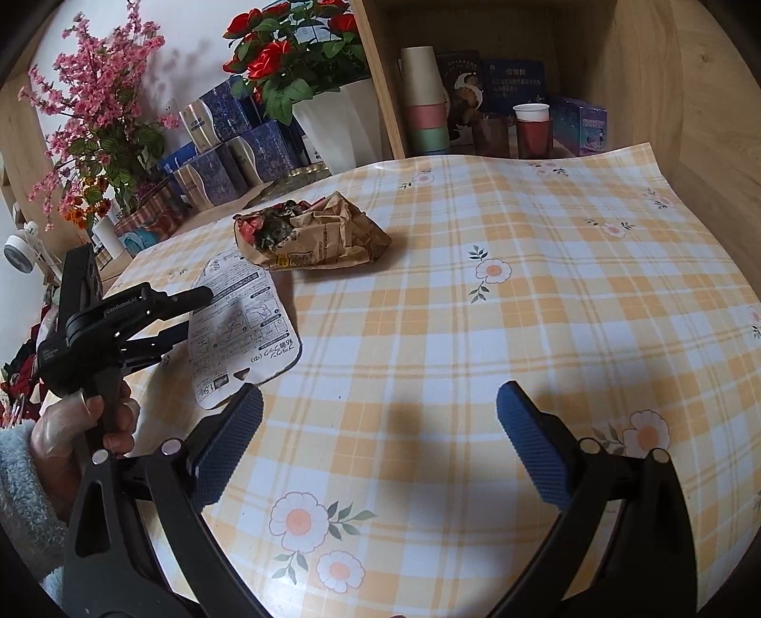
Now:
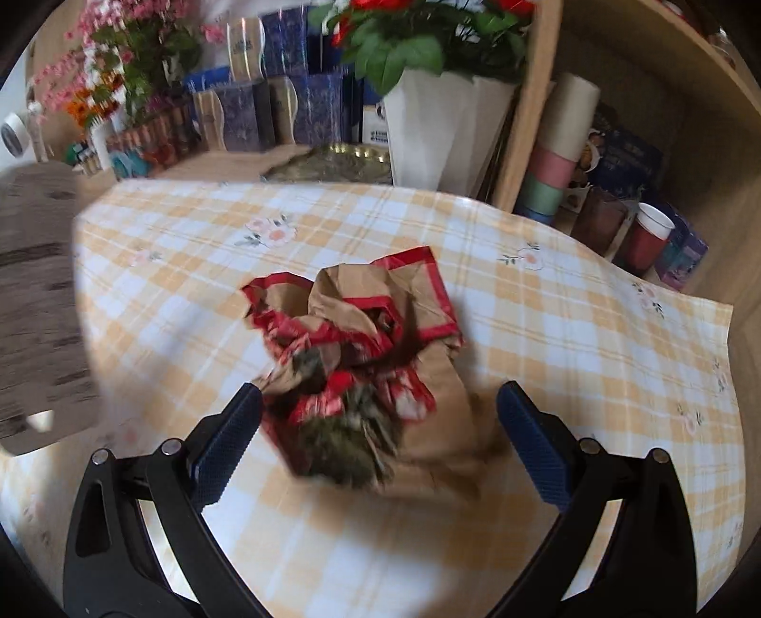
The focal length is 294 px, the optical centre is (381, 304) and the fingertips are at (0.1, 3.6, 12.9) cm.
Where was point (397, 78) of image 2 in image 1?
[290, 111]
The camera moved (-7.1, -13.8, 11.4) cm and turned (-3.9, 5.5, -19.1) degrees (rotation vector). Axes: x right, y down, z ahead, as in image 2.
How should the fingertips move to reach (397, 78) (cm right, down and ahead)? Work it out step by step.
Match in image 1: (290, 111)
Lens distortion: too large to triangulate
Estimated depth ≈ 19.5 cm
Right of the camera ≈ 1.4 cm
Down from the camera ≈ -19.3 cm
From the fingertips = (right, down, depth) - fingertips = (1.4, -19.3, 19.5) - (0.1, 3.6, 12.9) = (1.3, -22.9, 6.6) cm
Would closing now pinch that exact spot? no
